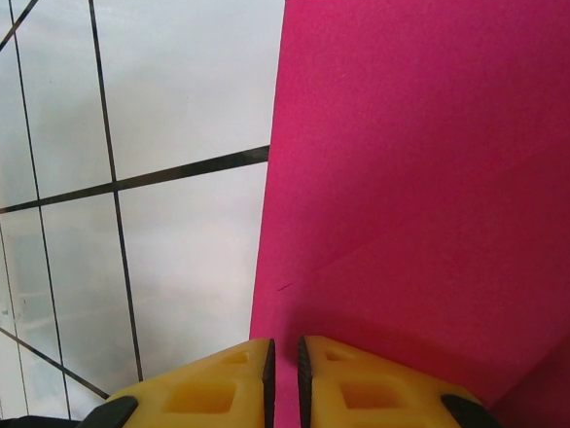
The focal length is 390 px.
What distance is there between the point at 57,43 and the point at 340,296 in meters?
0.179

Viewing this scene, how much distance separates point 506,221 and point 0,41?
11.60 inches

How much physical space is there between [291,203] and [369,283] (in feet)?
0.086

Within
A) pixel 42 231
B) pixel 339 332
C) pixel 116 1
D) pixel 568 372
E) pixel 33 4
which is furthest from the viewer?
pixel 42 231

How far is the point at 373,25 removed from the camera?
7.4 cm

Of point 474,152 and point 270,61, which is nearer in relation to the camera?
point 474,152

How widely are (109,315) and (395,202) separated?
0.149m

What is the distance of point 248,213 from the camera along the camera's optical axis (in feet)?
0.342

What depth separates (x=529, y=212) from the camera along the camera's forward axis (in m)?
0.061

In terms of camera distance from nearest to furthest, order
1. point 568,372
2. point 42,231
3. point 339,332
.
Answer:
1. point 568,372
2. point 339,332
3. point 42,231

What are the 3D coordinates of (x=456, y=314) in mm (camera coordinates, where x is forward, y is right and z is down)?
(69, 31, 18)

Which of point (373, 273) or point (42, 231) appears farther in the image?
point (42, 231)

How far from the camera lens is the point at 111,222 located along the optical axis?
0.525ft

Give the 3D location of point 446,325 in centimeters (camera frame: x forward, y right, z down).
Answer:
(7.0, 3.0, 2.0)

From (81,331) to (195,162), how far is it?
13.7 cm

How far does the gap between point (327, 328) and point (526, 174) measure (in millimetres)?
51

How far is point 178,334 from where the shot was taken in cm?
13.5

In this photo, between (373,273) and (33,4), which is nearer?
(373,273)

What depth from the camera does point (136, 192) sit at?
0.143 m

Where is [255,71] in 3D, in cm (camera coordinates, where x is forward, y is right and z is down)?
(9.7, -0.7, -3.6)

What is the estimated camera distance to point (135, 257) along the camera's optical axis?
0.490 feet

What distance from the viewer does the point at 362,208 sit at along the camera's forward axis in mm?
79

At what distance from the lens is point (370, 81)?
0.076 meters
